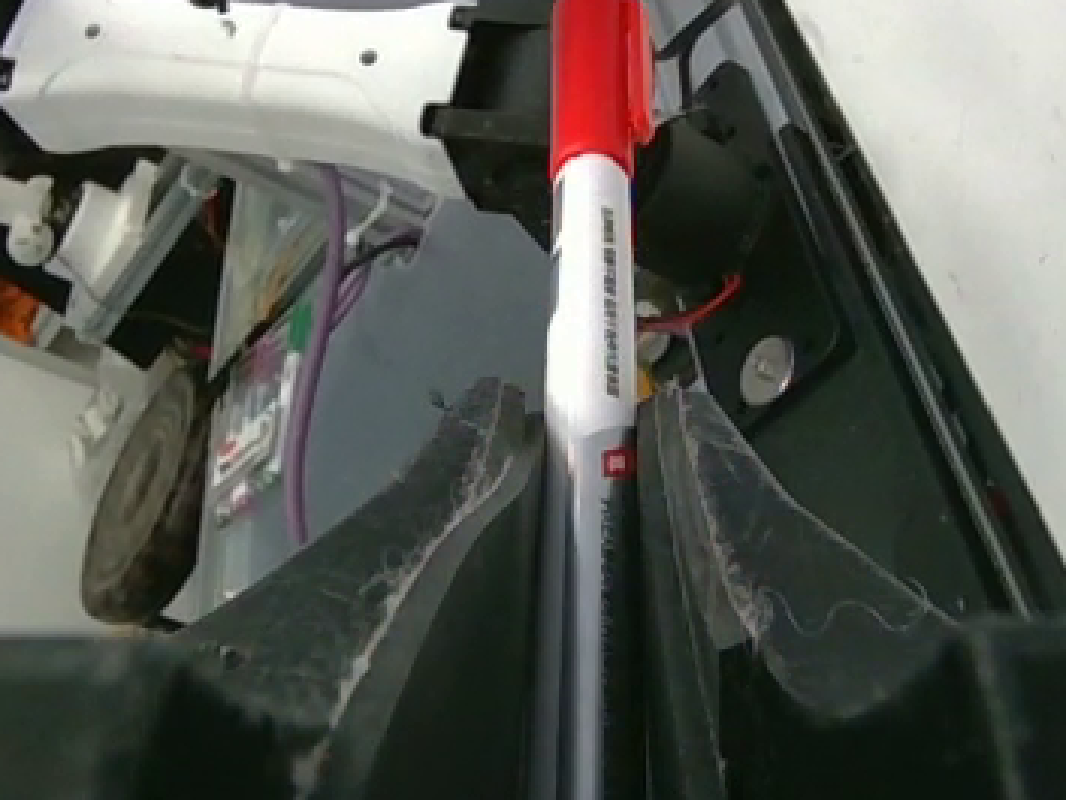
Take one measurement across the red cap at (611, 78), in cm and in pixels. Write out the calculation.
Physical size ≈ 1.4 cm
Edges: (554, 78), (650, 78)
Size in pixels = 650 - 554 = 96 px
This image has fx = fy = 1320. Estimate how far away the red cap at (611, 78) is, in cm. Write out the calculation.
Depth = focal length × physical size / size in pixels = 1320 × 1.4 / 96 = 19.2 cm
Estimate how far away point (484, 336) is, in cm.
75.3
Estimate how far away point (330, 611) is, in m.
0.080
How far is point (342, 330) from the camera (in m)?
0.933
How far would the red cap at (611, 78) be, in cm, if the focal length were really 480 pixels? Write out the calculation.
Depth = focal length × physical size / size in pixels = 480 × 1.4 / 96 = 7.0 cm
